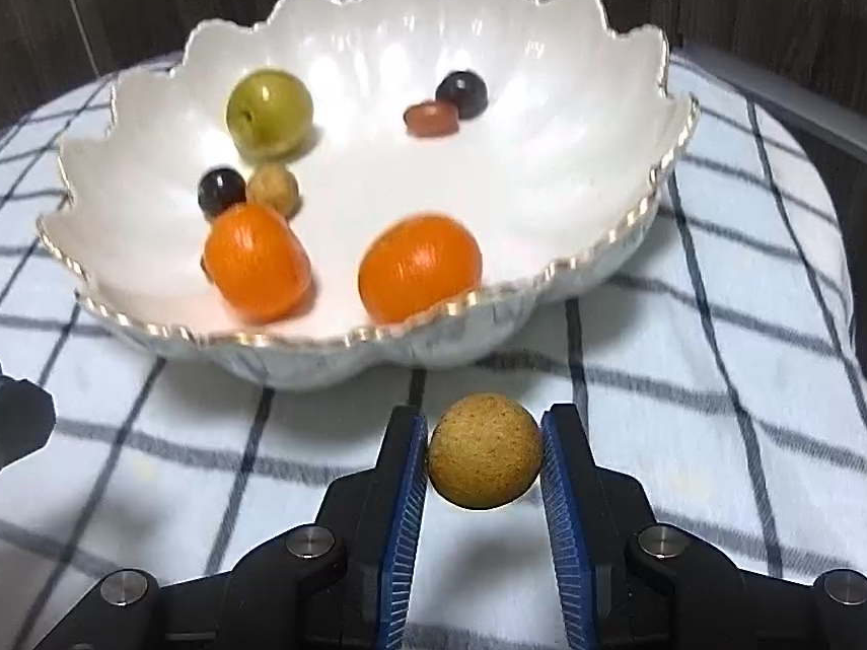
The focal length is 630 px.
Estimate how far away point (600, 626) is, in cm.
6.2
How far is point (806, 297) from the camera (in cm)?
23.4
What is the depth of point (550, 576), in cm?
16.7
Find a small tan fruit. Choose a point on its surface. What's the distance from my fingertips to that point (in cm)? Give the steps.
Where the fingertips would meet: at (488, 426), depth ≈ 12.9 cm
Small tan fruit: at (487, 441), depth ≈ 10.8 cm
Ahead = object depth − fingertip depth = 10.8 − 12.9 = -2.1 cm
Right of the fingertips ≈ 0.0 cm
Down from the fingertips ≈ -0.3 cm
Distance = √(ahead² + right² + down²) = √((-2.1)² + 0.0² + (-0.3)²) = 2.1 cm
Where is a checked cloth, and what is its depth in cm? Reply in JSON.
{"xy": [713, 377], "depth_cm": 21.0}
